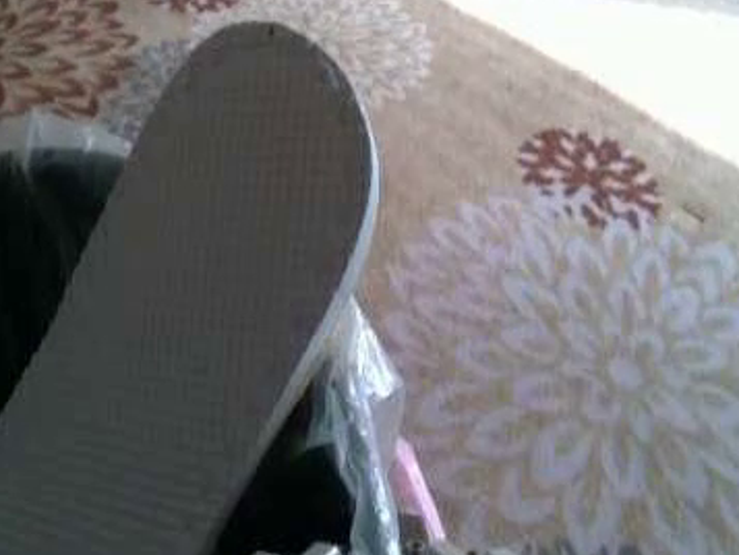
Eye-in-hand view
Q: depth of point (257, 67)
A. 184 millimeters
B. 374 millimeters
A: A. 184 millimeters
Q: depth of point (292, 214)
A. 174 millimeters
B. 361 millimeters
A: A. 174 millimeters
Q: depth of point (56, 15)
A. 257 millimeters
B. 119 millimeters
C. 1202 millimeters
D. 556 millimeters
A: C. 1202 millimeters
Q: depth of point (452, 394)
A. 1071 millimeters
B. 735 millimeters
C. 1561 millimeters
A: B. 735 millimeters
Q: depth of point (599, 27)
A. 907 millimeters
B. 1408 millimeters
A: B. 1408 millimeters
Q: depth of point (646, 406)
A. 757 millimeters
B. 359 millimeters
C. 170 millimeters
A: A. 757 millimeters
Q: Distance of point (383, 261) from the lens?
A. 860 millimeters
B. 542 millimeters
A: A. 860 millimeters
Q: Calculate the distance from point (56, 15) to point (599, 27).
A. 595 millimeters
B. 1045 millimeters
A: B. 1045 millimeters
